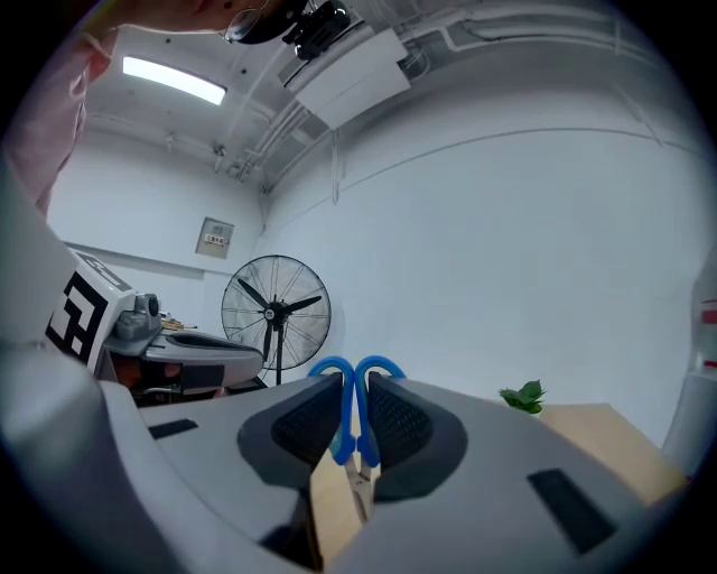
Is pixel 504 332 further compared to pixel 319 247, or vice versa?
pixel 319 247

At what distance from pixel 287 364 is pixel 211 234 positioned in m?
2.077

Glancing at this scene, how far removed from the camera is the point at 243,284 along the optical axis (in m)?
0.945

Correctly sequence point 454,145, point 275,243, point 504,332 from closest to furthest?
1. point 504,332
2. point 454,145
3. point 275,243

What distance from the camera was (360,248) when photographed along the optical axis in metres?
1.076

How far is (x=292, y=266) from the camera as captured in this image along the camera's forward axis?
1005 millimetres

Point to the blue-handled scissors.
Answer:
(355, 423)

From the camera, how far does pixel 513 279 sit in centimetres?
54.3

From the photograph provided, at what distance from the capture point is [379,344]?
886 mm

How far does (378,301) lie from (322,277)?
0.528 metres

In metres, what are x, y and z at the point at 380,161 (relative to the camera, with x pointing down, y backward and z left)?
(-0.954, -1.092, -0.167)

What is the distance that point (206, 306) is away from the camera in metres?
1.741

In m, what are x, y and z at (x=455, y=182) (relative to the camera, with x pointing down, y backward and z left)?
(-0.566, -0.738, -0.517)

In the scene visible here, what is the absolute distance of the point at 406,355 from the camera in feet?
2.575

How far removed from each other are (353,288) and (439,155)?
0.994m

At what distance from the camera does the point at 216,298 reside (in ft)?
6.041

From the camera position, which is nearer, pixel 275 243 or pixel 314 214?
pixel 314 214

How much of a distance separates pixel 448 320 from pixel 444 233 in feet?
1.360
